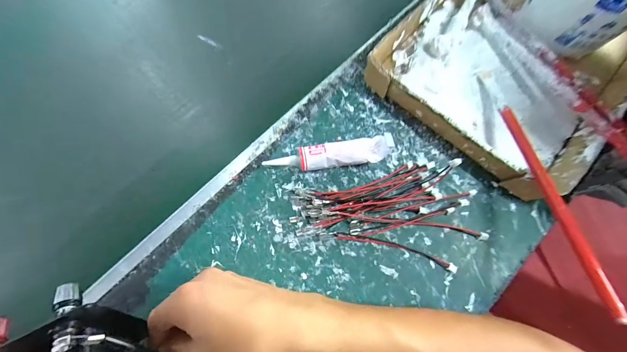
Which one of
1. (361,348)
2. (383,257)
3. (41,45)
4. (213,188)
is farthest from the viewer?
(41,45)

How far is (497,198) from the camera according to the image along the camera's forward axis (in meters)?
0.291

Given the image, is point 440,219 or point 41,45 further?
point 41,45

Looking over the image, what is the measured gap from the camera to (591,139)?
0.935 ft

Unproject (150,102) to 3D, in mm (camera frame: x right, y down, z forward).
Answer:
(-435, -198, 751)

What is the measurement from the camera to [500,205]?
0.948 ft

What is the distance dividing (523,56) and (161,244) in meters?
0.453

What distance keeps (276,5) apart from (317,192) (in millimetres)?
549

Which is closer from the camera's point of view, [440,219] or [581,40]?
[440,219]

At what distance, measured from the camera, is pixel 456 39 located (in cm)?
35.0

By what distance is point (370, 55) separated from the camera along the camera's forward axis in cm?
30.8

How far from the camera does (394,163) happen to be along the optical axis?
307 mm

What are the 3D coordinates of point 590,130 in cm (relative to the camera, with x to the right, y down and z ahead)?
(28.7, -4.7, 29.0)

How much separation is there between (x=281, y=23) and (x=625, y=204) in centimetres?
68.2

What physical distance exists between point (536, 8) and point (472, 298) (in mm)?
355

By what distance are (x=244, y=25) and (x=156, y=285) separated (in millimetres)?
618

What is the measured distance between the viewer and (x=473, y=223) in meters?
0.285

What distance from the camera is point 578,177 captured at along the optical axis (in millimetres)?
267

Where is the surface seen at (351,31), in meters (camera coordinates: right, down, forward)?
(0.083, -0.317, 0.614)

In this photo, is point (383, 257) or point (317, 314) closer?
point (317, 314)

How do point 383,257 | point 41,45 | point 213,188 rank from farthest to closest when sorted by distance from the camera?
point 41,45, point 213,188, point 383,257

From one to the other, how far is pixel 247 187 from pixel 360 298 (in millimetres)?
161

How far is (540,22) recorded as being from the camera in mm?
344
